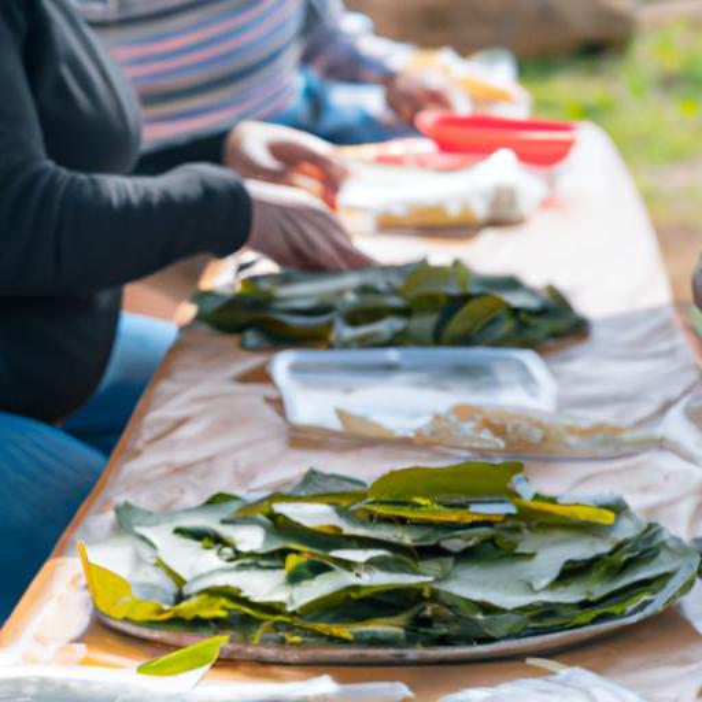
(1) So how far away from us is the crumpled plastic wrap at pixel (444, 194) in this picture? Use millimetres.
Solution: 2337
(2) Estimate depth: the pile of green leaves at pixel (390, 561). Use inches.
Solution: 59.3
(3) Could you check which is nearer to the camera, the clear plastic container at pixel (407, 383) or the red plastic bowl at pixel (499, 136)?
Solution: clear plastic container
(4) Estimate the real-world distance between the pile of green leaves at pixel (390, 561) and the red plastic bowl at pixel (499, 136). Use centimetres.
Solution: 108.9
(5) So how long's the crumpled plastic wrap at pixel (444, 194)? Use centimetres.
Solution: 23.1
